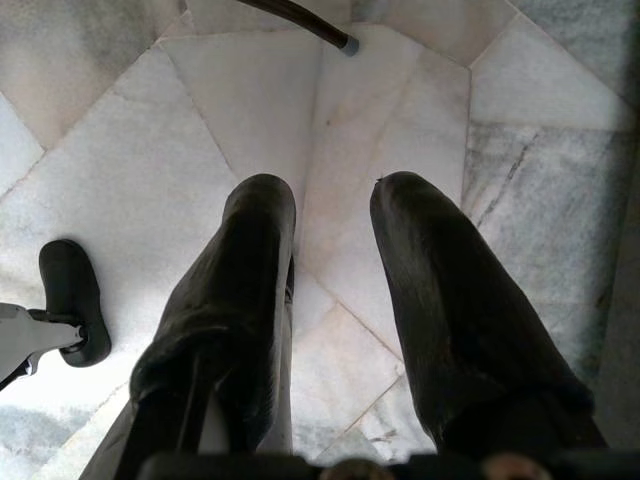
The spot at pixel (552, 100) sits 64.4 cm from the camera.
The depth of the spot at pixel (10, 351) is 46.2 cm.
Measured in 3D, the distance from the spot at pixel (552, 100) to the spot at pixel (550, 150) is 8.0 cm.
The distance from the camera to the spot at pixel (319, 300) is 64.6 cm.
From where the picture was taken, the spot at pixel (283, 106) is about 61.4 cm away.
